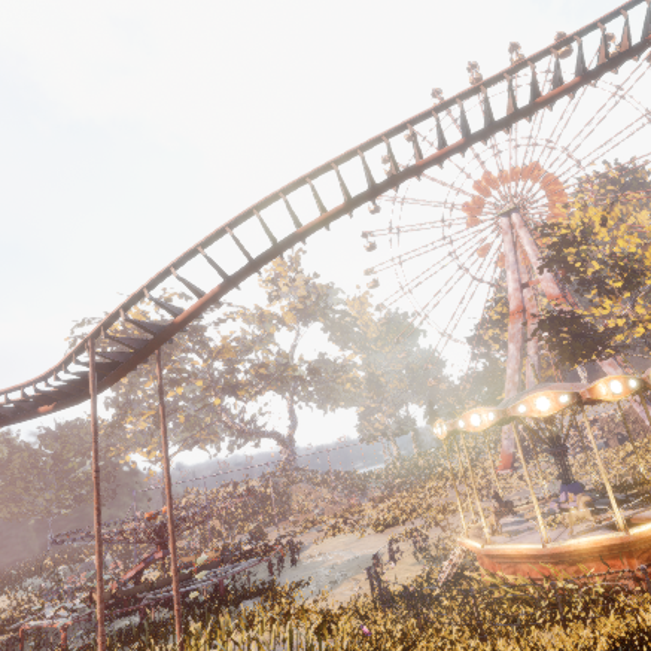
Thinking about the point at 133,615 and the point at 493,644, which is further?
the point at 133,615

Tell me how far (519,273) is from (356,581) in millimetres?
39798

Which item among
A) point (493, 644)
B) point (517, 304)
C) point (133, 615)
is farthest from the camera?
point (517, 304)

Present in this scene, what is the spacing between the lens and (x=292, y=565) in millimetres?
25690

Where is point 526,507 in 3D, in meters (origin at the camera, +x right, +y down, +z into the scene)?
(7.98, 7.10, 18.21)

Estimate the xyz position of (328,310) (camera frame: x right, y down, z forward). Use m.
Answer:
(0.95, -2.46, 72.17)

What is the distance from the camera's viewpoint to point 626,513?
13719 millimetres

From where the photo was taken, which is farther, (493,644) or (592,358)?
(592,358)

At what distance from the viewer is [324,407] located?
262ft

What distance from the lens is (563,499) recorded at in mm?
14965

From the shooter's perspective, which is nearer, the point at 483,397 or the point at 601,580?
the point at 601,580

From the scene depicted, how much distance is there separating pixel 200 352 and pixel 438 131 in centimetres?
4979

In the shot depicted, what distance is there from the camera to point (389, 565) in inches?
810

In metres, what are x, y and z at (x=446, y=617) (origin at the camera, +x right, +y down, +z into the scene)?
(3.60, 8.45, 13.95)

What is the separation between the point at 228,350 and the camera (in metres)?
56.1

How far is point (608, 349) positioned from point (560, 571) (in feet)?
83.3

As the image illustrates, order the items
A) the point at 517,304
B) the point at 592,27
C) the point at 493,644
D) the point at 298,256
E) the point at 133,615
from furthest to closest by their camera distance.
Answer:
the point at 298,256 → the point at 517,304 → the point at 133,615 → the point at 592,27 → the point at 493,644

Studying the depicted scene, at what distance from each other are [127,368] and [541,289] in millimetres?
48155

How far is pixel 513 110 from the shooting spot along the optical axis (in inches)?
582

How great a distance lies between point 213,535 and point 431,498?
25.0 meters

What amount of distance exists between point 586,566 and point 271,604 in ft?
37.8

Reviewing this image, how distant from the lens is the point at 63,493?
2929 inches

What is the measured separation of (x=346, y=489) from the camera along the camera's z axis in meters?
58.9
